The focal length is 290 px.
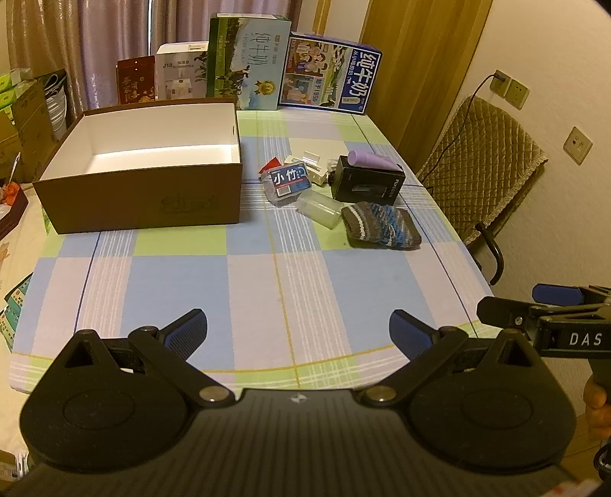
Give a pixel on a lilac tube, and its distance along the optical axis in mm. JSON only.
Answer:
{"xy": [369, 159], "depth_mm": 475}

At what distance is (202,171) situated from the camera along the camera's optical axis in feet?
1.204

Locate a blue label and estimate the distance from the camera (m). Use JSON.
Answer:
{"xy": [286, 184], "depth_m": 0.498}

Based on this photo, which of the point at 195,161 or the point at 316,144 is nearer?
the point at 195,161

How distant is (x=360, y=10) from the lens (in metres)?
0.687

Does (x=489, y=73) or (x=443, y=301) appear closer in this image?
(x=443, y=301)

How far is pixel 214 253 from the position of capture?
1.361 feet

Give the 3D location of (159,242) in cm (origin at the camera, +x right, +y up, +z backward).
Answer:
(-21.6, 0.1, -40.8)

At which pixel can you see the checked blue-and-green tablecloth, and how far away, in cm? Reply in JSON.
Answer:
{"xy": [244, 275], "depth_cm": 39.7}

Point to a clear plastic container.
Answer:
(321, 208)

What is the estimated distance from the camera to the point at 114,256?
37.3 cm

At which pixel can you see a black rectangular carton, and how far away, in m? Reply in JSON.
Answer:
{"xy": [365, 182], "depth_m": 0.511}

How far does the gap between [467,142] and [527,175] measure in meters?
0.301

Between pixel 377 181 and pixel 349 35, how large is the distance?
676 mm

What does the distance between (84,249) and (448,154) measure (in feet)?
3.923

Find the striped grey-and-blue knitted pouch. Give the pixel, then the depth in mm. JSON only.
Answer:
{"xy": [382, 226], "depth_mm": 467}

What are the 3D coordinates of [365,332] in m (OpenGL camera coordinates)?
(0.091, -0.121, -0.367)

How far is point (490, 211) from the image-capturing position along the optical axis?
813mm

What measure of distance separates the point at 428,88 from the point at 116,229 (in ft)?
3.673

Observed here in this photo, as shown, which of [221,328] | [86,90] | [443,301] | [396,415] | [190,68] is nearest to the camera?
[396,415]

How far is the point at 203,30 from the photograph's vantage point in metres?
1.178

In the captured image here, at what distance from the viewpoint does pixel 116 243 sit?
389mm

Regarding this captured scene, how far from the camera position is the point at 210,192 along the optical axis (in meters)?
0.399
